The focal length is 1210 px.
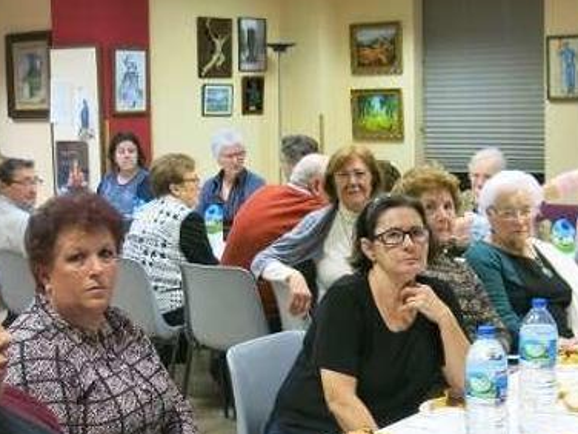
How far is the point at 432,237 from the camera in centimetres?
346

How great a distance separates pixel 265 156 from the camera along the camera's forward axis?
9.97 meters

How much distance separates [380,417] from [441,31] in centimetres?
676

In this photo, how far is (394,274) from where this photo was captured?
307 cm

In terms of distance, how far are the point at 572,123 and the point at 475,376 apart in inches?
254

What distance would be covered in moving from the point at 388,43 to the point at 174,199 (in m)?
4.43

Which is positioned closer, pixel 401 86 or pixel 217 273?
pixel 217 273

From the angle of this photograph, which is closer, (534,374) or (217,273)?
(534,374)

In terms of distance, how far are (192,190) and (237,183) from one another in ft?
5.25

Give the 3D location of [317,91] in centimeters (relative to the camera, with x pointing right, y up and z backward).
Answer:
(23, 101, -983)

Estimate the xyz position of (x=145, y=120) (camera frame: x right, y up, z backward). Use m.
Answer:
(-1.02, 0.68, -8.84)

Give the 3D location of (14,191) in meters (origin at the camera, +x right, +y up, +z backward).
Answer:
(-1.33, 0.12, -6.06)

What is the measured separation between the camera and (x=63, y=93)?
29.0 ft

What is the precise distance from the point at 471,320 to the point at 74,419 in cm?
129

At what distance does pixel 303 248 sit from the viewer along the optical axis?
4.84 m

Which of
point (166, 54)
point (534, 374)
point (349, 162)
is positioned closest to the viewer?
point (534, 374)

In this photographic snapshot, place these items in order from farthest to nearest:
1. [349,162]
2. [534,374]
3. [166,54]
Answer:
[166,54], [349,162], [534,374]

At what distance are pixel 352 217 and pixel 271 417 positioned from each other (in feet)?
5.73

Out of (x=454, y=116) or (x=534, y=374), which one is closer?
(x=534, y=374)

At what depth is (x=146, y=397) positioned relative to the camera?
274cm

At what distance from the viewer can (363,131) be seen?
32.2 ft

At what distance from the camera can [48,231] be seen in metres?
2.71

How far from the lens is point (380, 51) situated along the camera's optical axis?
965 cm
